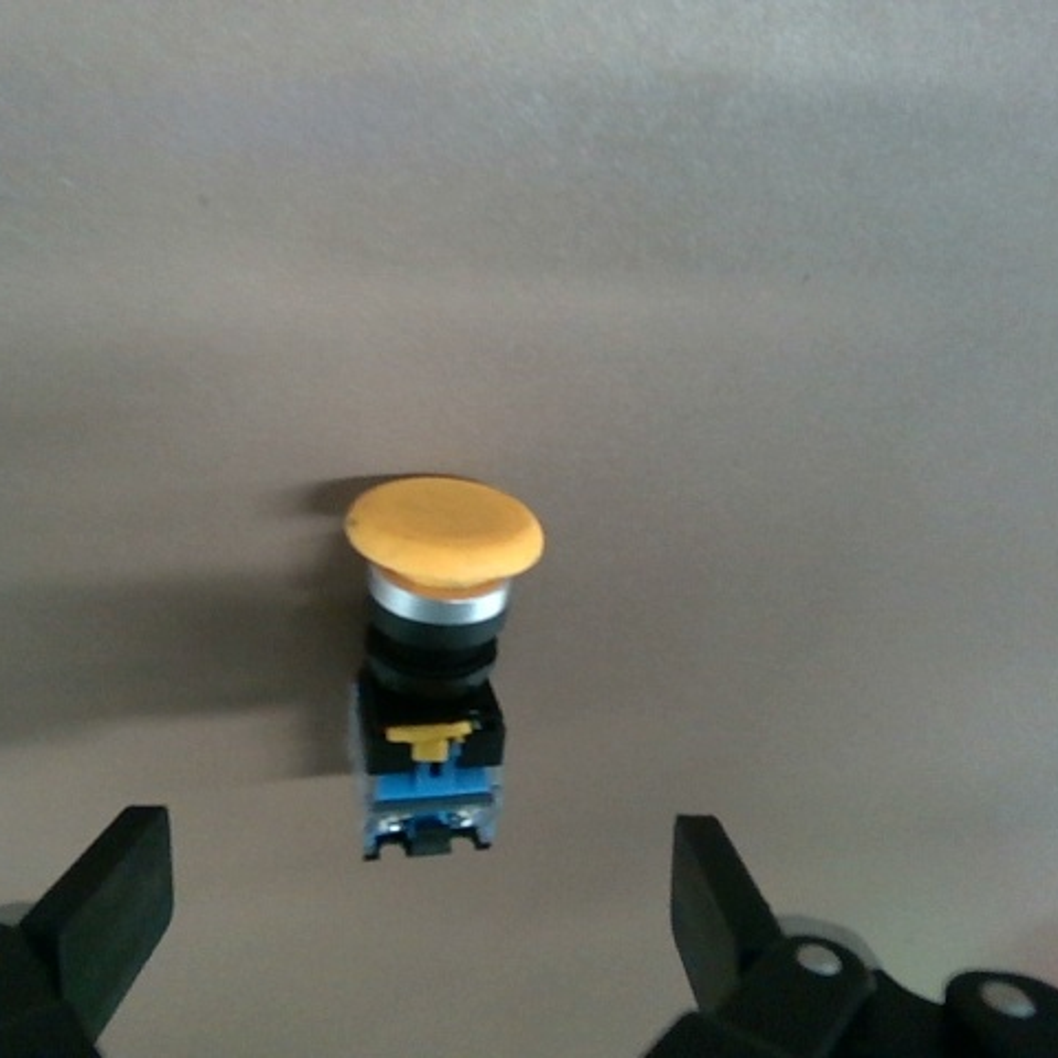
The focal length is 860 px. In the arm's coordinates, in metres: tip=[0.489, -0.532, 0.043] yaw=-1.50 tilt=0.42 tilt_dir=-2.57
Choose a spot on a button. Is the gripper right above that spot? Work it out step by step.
Button: pixel (435, 662)
Where the gripper would land: (410, 802)
Error right in the image ≈ 0.008 m
Error up in the image ≈ 0.031 m
Image right, in the arm's axes = (cos(yaw), sin(yaw)) = (cos(-1.50), sin(-1.50)) = (0.071, -0.997)
Image up, in the arm's axes = (-sin(yaw), cos(yaw)) = (0.997, 0.071)
Move = error right × image right + error up × image up = 0.008 × (0.071, -0.997) + 0.031 × (0.997, 0.071) = (0.031, -0.006) m
Target = tip + move = (0.489, -0.532) + (0.031, -0.006) = (0.520, -0.538) m
Length of the move = √(0.031² + (-0.006)²) = 0.032 m
Lined up (within 0.02 m)? 0.032 ≥ 0.02, so no
